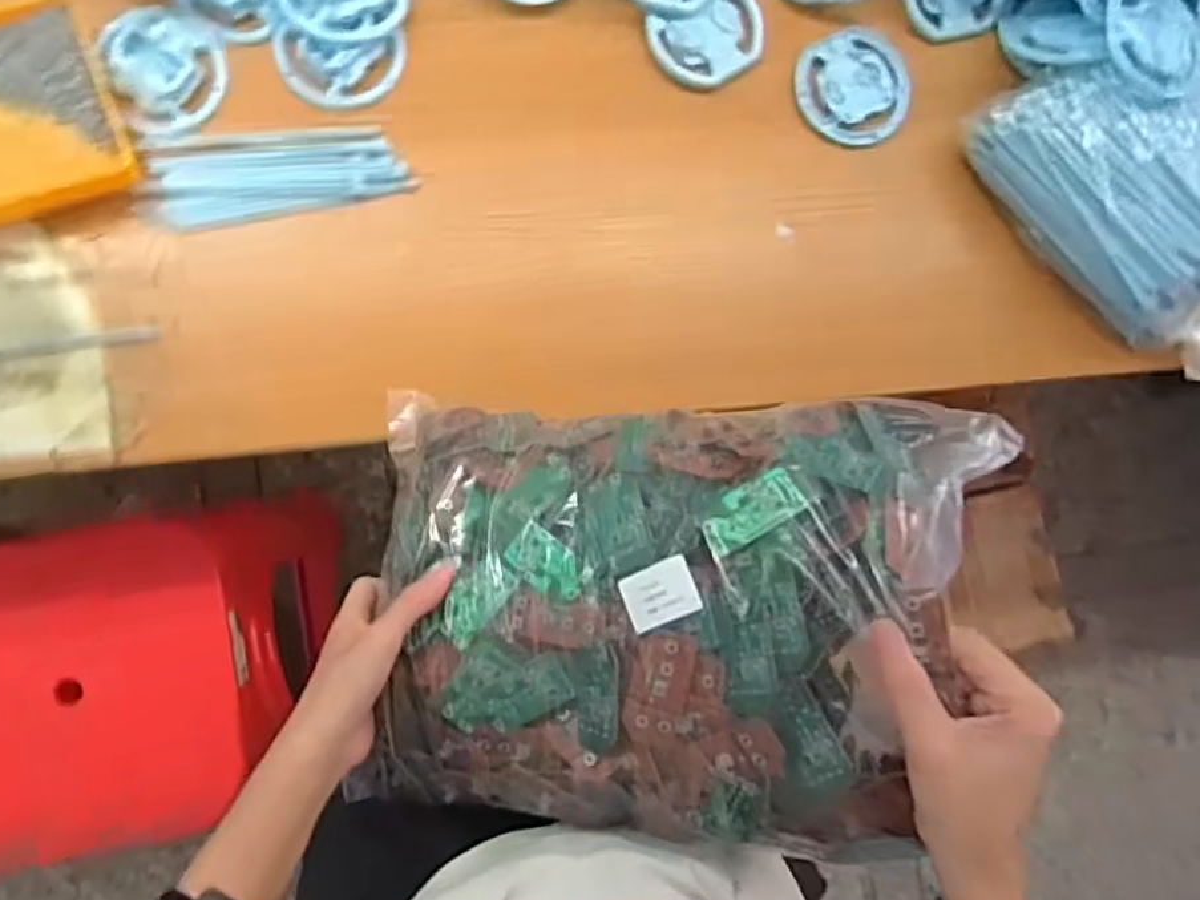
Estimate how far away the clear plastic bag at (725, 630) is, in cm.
48.0
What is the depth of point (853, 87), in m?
0.747
